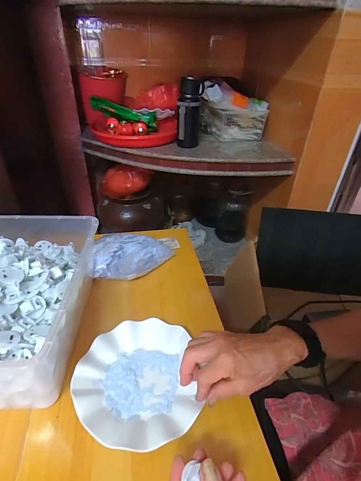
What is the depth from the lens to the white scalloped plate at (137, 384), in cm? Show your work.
Edges: (149, 318), (149, 452)
True size parallel to the image plane: about 19.4 cm
Size in the image = 452 - 318 = 134 px
Focal length: about 280 px
Depth = focal length * true size / size in the image = 280 * 19.4 / 134 = 40.5 cm
